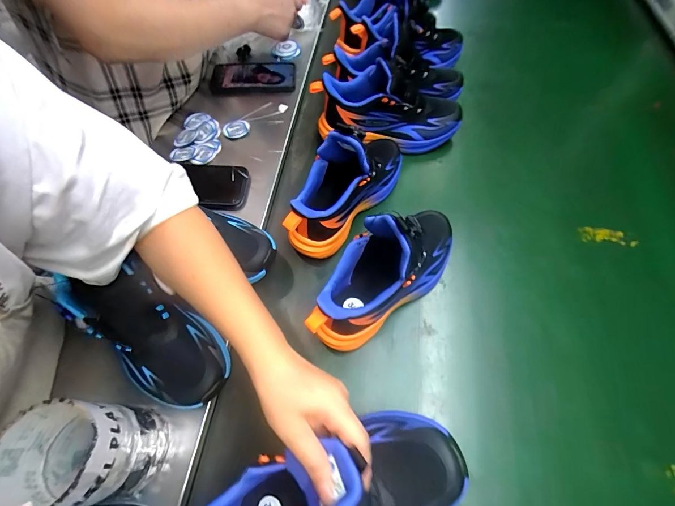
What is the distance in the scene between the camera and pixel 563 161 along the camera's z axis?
25.30 inches

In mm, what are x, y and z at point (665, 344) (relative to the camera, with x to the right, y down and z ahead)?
(433, 121, 426)

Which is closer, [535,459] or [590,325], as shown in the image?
[535,459]

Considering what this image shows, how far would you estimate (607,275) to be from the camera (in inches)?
18.59

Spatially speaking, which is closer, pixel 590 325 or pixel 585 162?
pixel 590 325

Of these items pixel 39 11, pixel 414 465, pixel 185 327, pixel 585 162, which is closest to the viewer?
pixel 414 465

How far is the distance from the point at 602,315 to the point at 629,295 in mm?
59

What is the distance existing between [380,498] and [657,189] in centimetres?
73.8

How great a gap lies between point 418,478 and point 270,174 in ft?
1.492

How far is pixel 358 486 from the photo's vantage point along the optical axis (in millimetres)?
223

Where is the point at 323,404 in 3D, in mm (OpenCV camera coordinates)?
(-11, 113, 241)

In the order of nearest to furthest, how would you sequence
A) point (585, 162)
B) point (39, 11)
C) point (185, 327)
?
1. point (185, 327)
2. point (39, 11)
3. point (585, 162)

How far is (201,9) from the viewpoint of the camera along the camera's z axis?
0.488 metres

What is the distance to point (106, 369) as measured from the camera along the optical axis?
1.378ft

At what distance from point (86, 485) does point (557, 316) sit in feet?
1.775

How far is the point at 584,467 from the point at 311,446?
335mm

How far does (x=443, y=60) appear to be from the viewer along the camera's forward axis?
2.265ft

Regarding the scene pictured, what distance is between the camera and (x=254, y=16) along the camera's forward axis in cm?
49.4

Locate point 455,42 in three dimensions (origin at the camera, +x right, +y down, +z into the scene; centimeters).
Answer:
(25.0, -44.6, 68.3)

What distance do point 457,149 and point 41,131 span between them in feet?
1.960

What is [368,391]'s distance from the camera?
0.395 m

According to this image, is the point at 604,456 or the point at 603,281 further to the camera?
the point at 603,281

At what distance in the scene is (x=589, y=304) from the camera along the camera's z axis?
1.475 ft
